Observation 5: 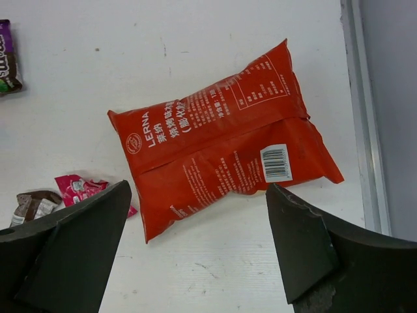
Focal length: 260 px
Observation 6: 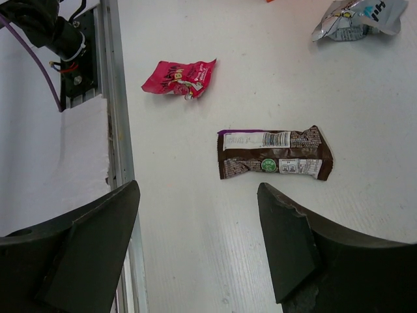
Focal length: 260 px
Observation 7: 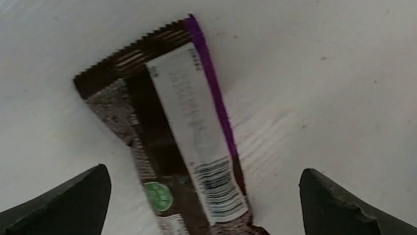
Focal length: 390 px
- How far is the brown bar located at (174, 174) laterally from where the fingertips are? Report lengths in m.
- From here, 0.014m left.
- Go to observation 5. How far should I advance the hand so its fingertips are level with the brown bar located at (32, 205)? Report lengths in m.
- 0.097m in the pointing direction.
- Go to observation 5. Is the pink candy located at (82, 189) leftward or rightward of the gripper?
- Going by the photo, left.
